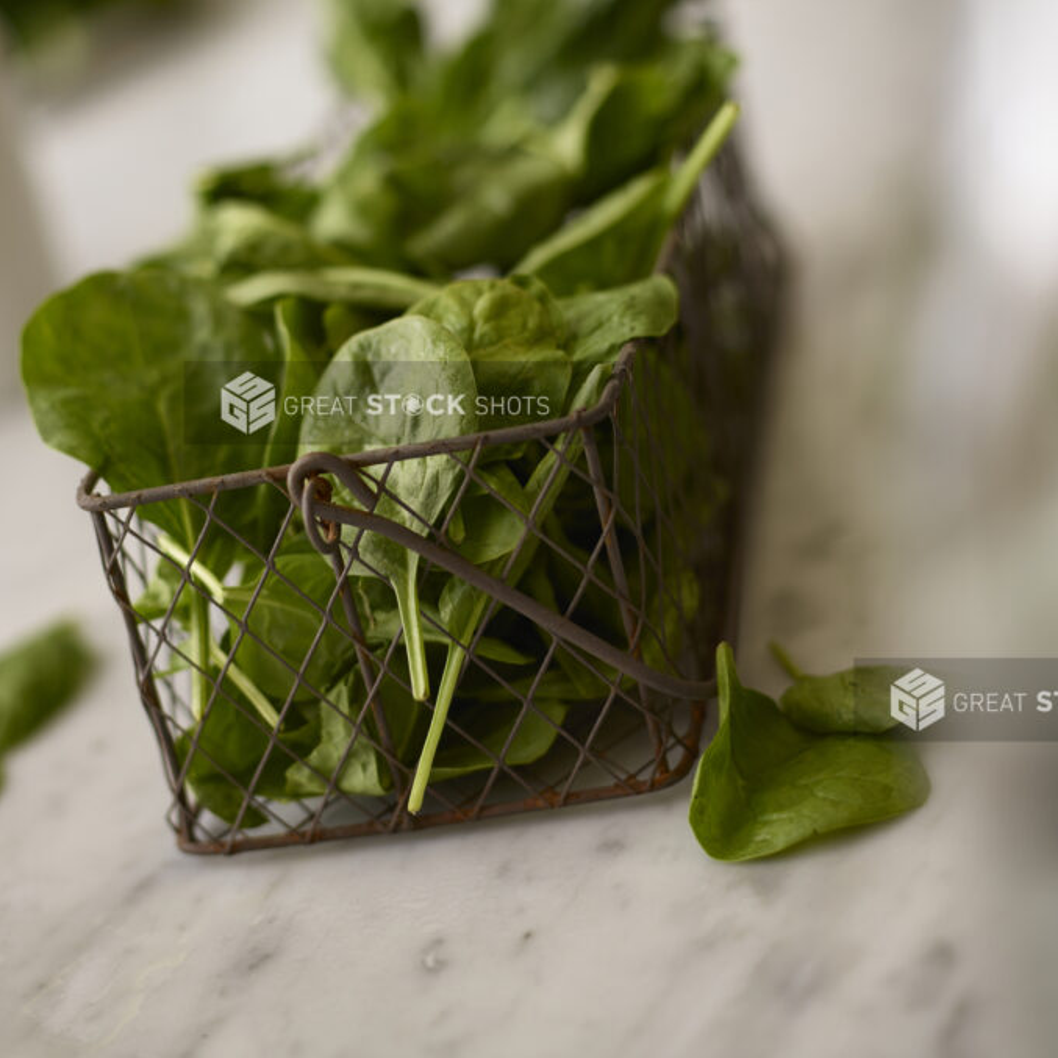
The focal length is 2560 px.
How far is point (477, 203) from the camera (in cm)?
58.4
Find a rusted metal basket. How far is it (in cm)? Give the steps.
Position in the image: (560, 613)
Opposite edges: (167, 775), (764, 388)
Span in the image = √((764 − 167)² + (775 − 388)²) = 711 px
Real span ≈ 14.5 cm
Distance = focal length × real span / span in the image = 2560 × 14.5 / 711 = 52.2 cm
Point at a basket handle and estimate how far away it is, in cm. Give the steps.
Position in the image: (460, 568)
Opposite edges: (291, 477), (704, 700)
Span in the image = √((704 − 291)² + (700 − 477)²) = 469 px
Real span ≈ 8.9 cm
Distance = focal length × real span / span in the image = 2560 × 8.9 / 469 = 48.6 cm
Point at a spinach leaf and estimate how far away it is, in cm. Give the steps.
Position in the image: (516, 564)
Opposite edges: (408, 805), (597, 369)
Span in the image = √((597 − 408)² + (805 − 369)²) = 475 px
Real span ≈ 9.2 cm
Distance = focal length × real span / span in the image = 2560 × 9.2 / 475 = 49.6 cm
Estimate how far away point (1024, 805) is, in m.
0.50
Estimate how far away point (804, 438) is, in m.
0.66
